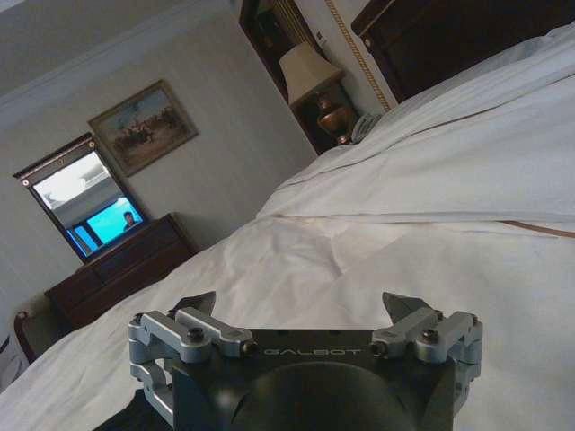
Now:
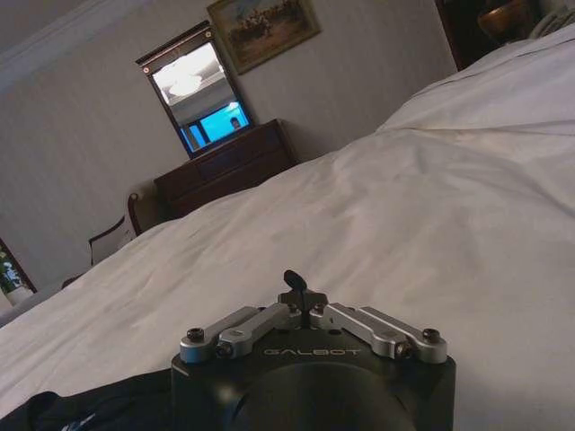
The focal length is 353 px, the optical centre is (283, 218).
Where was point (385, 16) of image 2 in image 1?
[251, 118]
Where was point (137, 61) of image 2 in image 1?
[14, 175]
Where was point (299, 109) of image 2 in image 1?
[190, 201]
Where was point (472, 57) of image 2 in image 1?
[324, 143]
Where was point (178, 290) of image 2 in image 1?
[116, 373]
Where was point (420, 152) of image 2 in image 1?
[276, 238]
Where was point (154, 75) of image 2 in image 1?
[35, 187]
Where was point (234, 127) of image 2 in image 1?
[128, 224]
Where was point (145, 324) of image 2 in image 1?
[95, 402]
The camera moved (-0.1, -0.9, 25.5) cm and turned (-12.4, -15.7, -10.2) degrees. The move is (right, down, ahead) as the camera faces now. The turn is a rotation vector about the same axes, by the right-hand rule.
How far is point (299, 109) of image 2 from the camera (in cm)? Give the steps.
In image 1: (190, 201)
Lens distortion: small
Without the rotation = (190, 201) rotated by (12.4, 15.7, 10.2) degrees = (298, 116)
Disparity in y = 116 - 109 = 7 px, too small to triangulate
Estimated depth ≈ 319.9 cm
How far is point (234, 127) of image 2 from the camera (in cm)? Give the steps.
In image 1: (128, 224)
Lens distortion: small
Without the rotation = (128, 224) rotated by (12.4, 15.7, 10.2) degrees = (239, 131)
Disparity in x = 239 - 234 = 5 px, too small to triangulate
Estimated depth ≈ 326.0 cm
